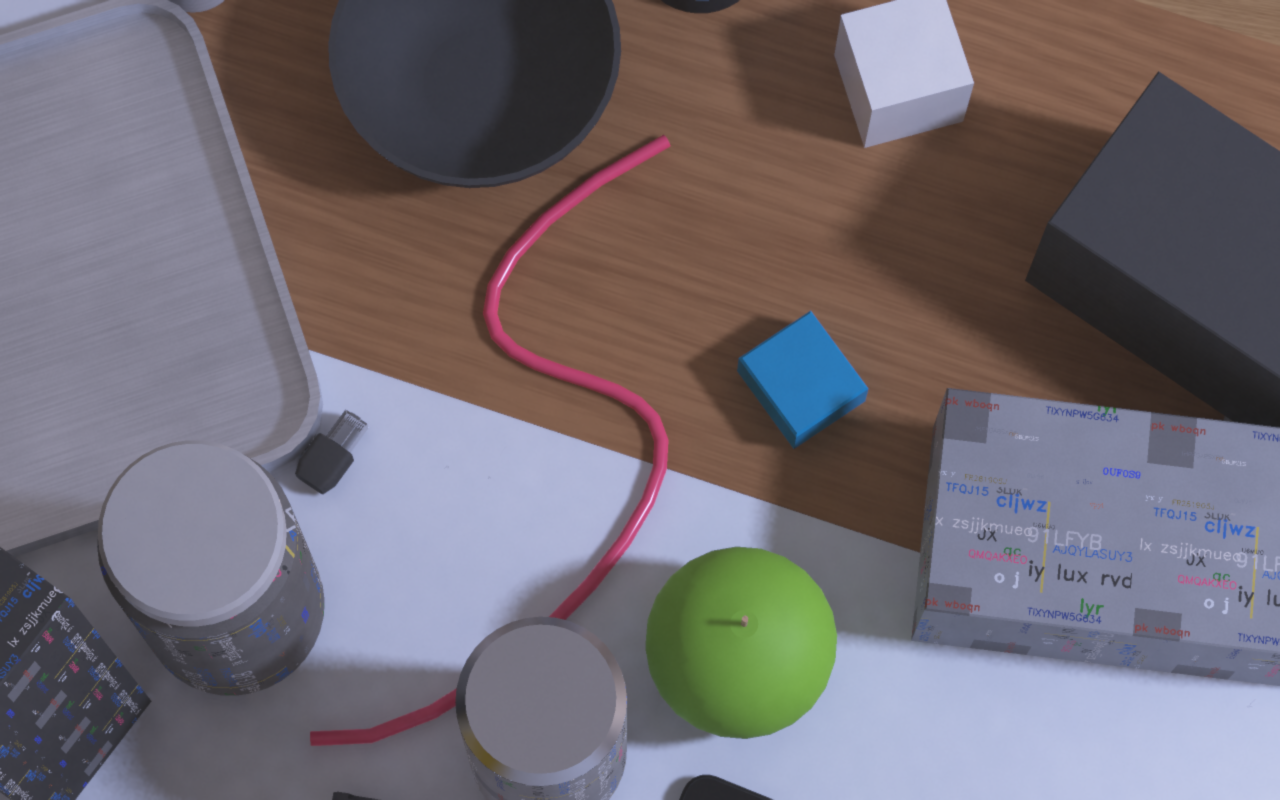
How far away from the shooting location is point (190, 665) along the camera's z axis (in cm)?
126.7

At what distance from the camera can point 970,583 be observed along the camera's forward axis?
1281 millimetres

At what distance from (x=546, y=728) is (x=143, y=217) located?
33.0cm

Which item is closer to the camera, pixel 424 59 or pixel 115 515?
pixel 115 515

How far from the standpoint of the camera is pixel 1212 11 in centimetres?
210.9

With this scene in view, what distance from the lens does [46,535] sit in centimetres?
133.5

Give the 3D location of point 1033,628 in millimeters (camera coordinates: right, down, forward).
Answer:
(161, 93, 1285)

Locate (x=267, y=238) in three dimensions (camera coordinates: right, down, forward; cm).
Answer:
(-16.2, -7.0, 137.2)

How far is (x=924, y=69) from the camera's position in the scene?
1360 millimetres

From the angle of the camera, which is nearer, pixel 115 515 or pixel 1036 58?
pixel 115 515

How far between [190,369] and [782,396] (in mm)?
257

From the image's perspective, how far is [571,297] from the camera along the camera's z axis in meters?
1.38

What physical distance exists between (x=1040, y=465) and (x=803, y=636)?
0.402 ft

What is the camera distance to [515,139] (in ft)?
4.58

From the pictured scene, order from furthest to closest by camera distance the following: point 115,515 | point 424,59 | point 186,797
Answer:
point 424,59
point 186,797
point 115,515

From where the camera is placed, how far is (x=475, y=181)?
1348 mm

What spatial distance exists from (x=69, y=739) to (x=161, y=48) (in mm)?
332
